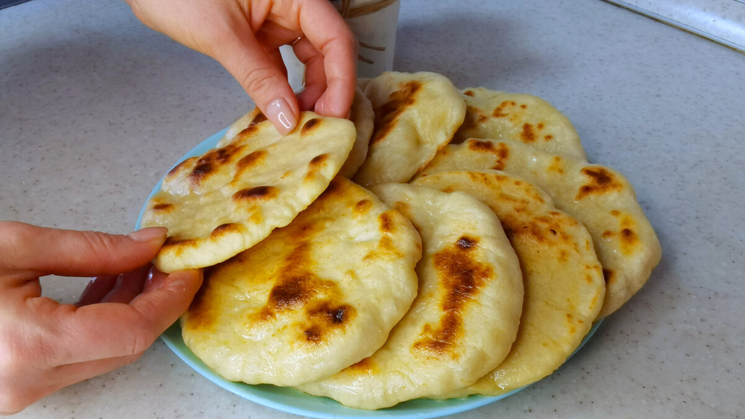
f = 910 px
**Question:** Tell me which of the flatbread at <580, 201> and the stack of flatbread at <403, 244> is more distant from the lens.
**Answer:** the flatbread

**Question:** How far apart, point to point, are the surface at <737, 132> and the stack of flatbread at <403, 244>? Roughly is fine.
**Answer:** 13 inches

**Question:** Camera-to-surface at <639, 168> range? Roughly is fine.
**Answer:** 24 inches

